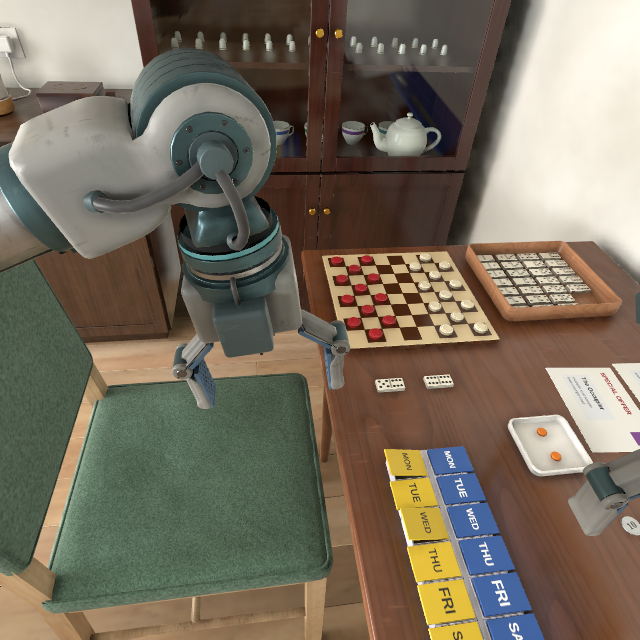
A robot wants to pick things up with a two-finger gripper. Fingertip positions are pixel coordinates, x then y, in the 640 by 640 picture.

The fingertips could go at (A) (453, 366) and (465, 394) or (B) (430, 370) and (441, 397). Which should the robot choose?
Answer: B

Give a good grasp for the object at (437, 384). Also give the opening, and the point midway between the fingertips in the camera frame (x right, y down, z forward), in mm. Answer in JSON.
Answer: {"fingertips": [[434, 372], [443, 393]], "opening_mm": 43, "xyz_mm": [191, 101, 736]}

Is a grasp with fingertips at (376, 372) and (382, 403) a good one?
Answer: Yes

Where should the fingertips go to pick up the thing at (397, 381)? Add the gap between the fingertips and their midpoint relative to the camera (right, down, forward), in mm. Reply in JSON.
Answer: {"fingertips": [[383, 376], [389, 397]], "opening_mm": 44, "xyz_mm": [105, 106, 724]}

